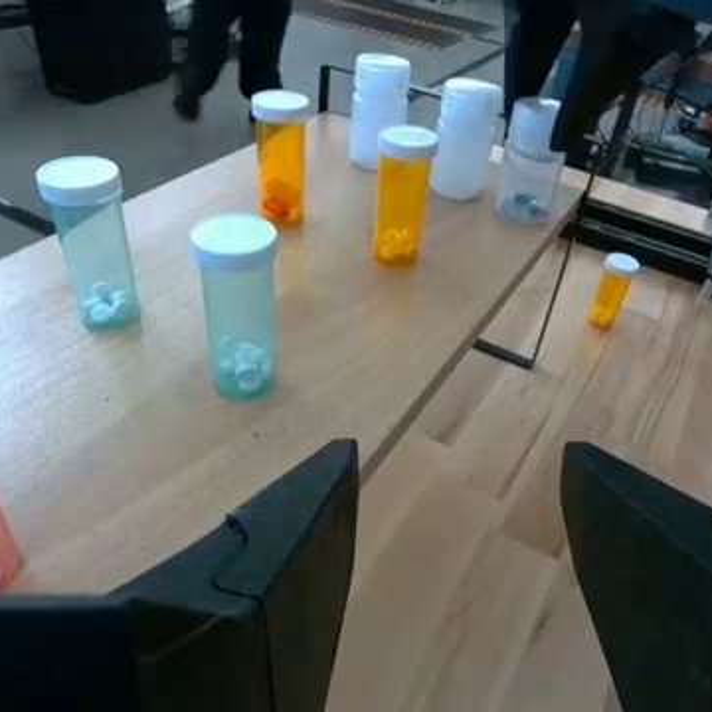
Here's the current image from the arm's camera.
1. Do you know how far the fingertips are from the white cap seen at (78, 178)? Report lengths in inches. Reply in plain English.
Distance from the fingertips to the white cap seen at (78, 178): 7.2in.
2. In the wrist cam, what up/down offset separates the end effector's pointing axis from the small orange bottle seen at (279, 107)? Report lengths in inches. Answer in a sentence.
In the wrist view, the vertical jog that puts the tool tip in line with the small orange bottle seen at (279, 107) is 2.5in up.
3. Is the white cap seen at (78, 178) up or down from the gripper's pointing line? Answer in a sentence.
In the gripper's frame, the vertical direction toward the white cap seen at (78, 178) is up.
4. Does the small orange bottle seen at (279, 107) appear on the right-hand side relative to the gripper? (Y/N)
N.
